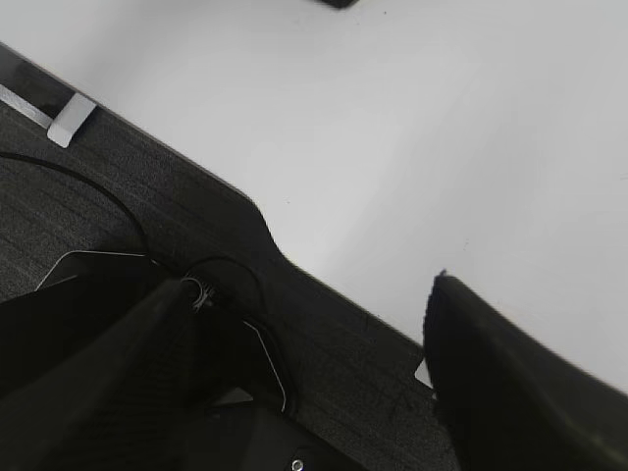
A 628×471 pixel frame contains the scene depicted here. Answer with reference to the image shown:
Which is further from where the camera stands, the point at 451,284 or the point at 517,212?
the point at 517,212

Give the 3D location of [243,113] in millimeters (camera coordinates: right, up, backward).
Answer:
(-56, 81, -374)

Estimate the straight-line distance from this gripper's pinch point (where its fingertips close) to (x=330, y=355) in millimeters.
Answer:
818

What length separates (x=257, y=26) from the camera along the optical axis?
0.391 metres

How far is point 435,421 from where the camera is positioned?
34.43 inches

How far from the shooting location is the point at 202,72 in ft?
1.262

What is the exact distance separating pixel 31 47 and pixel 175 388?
39.6 centimetres

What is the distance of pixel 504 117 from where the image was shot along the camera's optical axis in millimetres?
358

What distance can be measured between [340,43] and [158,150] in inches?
28.01

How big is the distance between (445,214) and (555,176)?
0.270 feet

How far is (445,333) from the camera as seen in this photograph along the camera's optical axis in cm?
10.6

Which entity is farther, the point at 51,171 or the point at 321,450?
the point at 51,171

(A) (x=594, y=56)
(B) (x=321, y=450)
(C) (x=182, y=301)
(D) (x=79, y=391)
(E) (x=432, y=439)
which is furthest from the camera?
(E) (x=432, y=439)

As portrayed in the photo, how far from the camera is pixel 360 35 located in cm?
38.3

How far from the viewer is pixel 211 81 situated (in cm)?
38.2

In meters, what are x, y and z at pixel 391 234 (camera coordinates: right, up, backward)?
(0.053, -0.012, -0.343)

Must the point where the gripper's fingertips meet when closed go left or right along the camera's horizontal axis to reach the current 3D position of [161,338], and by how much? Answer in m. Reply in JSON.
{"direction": "left", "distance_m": 0.030}

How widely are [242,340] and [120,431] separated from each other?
2.664ft

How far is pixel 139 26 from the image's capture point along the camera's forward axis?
0.396m

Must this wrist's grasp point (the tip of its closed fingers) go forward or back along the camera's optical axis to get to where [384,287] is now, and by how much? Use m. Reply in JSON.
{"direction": "forward", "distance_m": 0.214}

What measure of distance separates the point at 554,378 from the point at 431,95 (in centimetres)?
31.7

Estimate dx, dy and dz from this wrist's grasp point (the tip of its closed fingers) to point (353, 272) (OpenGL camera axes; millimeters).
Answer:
(28, -13, -218)

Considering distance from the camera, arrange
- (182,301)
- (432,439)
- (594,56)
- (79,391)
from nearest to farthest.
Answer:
(79,391) < (182,301) < (594,56) < (432,439)

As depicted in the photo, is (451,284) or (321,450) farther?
(321,450)

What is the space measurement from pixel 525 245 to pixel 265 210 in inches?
7.27

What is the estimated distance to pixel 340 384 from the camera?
2.935 ft

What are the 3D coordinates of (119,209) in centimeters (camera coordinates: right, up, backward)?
(-39.8, 1.7, -97.7)
